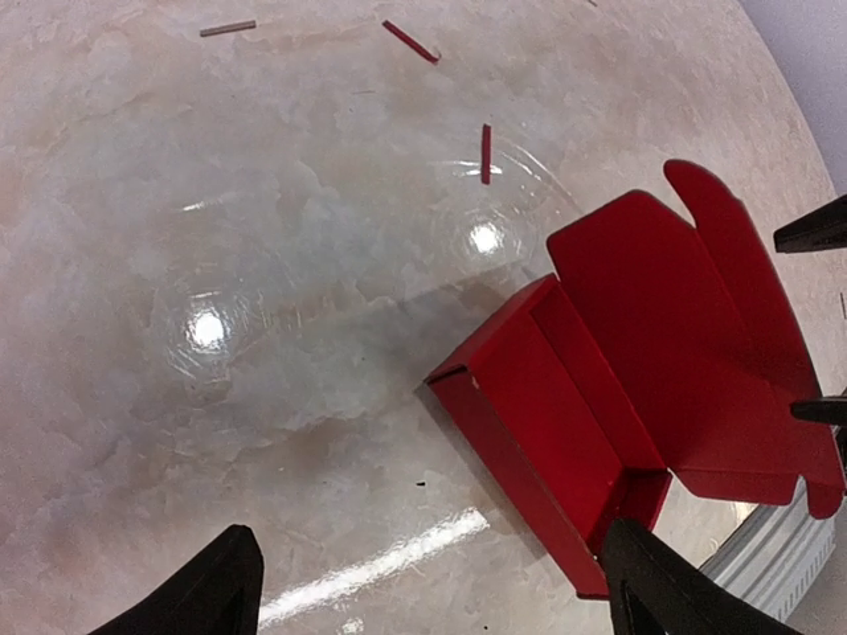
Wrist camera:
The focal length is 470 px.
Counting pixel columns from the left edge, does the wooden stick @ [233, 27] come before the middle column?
Yes.

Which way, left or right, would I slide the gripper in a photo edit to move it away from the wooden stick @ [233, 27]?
Right.

